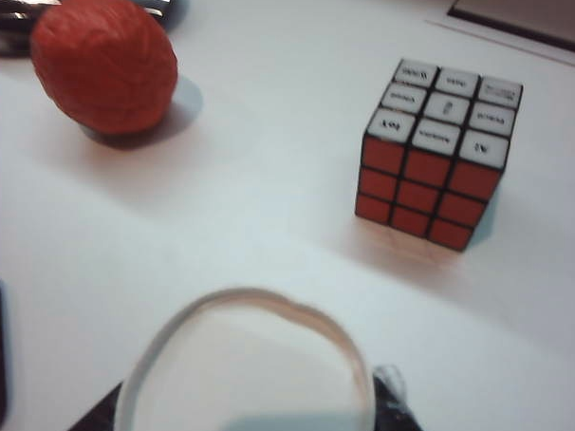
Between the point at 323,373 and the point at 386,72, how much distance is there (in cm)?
25.2

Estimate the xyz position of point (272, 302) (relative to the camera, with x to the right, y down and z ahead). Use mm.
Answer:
(-3, 20, 99)

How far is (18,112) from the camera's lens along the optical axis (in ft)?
0.93

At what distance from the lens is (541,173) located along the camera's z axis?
239 millimetres

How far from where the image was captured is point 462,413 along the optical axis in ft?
0.56

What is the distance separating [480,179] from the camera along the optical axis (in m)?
0.17

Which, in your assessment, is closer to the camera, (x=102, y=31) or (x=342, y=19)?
(x=102, y=31)

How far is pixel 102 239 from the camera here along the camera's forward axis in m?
0.23

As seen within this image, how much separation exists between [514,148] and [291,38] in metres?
0.17

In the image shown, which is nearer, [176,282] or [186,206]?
[176,282]

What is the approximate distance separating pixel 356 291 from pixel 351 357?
0.11m

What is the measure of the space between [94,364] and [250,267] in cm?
7.9

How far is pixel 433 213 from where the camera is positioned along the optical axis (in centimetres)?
20.0

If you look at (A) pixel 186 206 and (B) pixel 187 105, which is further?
(B) pixel 187 105

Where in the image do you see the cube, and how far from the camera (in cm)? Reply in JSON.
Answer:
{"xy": [439, 154], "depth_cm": 17.3}

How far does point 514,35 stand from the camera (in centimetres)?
31.5

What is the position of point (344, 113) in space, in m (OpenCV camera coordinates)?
(0.036, -0.065, 0.274)

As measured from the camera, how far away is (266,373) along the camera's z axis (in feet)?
0.29
